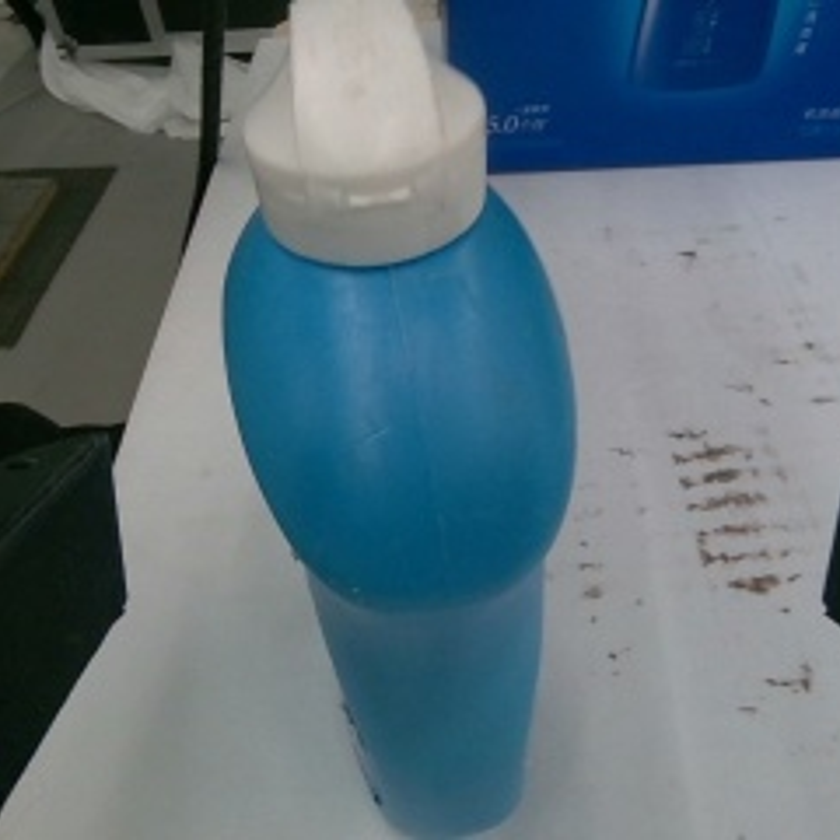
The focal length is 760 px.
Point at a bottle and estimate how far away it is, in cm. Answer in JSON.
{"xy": [393, 344], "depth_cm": 9.9}
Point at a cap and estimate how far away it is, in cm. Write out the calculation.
Pixel: (362, 131)
Opposite edges: (243, 133), (484, 133)
Apparent span = 484 − 243 = 241 px
Actual span ≈ 3.1 cm
Depth = focal length × actual span / apparent span = 760 × 3.1 / 241 = 9.8 cm
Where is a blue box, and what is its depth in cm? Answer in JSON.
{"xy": [628, 82], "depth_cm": 38.6}
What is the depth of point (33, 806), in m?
0.224
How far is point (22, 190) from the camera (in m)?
1.676
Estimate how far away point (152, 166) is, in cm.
174.7
